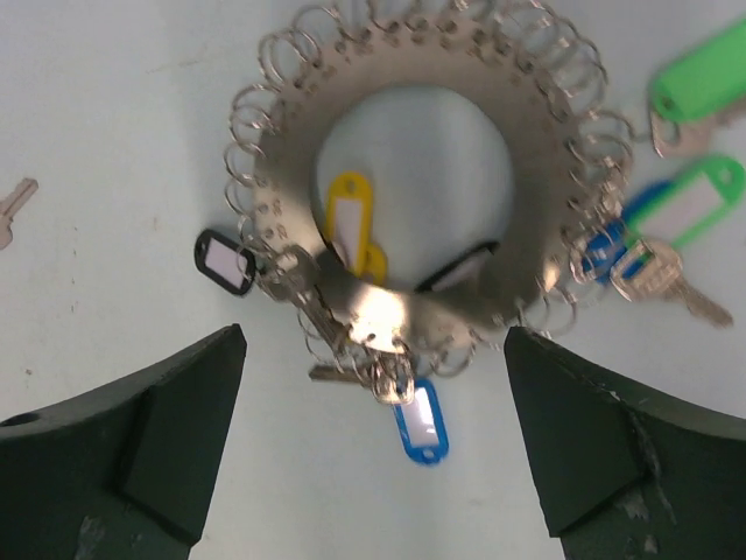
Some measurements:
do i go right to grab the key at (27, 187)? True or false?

False.

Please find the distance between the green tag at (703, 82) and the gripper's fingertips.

The gap is 0.159 meters.

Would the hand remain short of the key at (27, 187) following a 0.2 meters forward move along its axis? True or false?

False.

